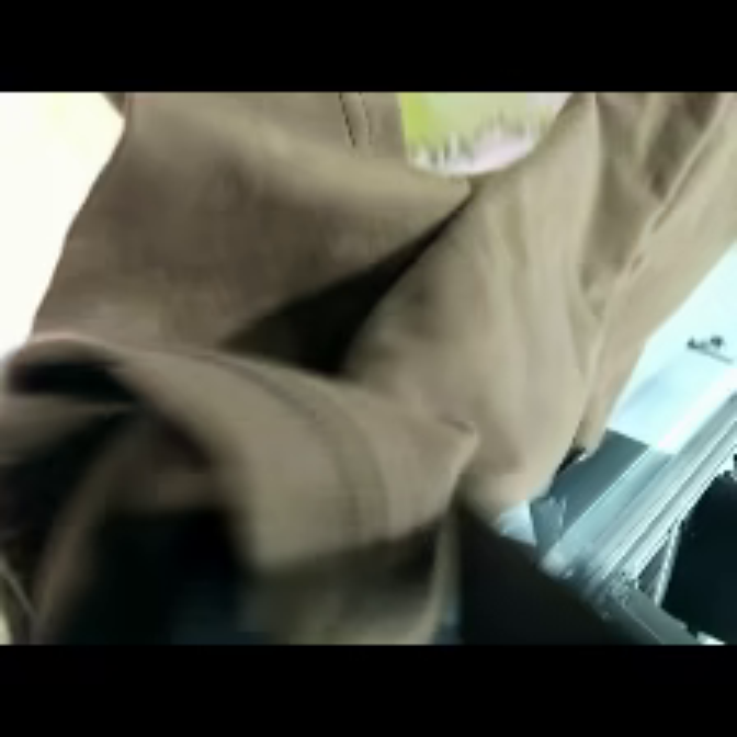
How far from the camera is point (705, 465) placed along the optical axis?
71.0 cm

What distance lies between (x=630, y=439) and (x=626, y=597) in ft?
0.378

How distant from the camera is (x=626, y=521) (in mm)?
610

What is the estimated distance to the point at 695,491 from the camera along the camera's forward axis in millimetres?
679

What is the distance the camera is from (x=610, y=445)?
533 mm

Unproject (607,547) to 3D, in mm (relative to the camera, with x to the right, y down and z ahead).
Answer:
(196, 124, 587)

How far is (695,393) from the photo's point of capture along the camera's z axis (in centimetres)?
63.3

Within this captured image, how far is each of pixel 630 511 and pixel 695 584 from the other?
0.134m

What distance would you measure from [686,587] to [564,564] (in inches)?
8.97

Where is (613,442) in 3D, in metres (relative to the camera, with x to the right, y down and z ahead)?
(0.184, 0.042, 0.537)

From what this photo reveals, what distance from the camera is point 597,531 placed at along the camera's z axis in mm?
559

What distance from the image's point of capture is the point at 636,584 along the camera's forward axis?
1.946ft

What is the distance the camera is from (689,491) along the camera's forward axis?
2.219 ft

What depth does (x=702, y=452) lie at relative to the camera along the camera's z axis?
720 millimetres

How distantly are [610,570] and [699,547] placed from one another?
14.3cm

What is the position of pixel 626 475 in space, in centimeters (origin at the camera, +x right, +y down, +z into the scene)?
(20.3, 6.8, 56.5)
